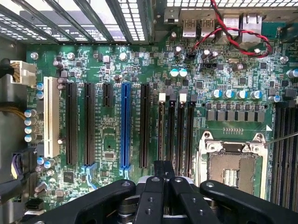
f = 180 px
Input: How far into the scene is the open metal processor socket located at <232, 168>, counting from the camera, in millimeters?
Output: Approximately 198 millimeters.
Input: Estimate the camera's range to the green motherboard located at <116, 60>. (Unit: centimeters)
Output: Depth: 20.0 centimeters.
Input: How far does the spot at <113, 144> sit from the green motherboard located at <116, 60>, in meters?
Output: It's about 0.093 meters.
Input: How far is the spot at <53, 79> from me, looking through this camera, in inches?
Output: Its depth is about 7.5 inches.
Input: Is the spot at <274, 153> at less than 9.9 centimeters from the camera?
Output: No.
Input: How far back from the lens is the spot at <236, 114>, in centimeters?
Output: Close to 19.3 centimeters.
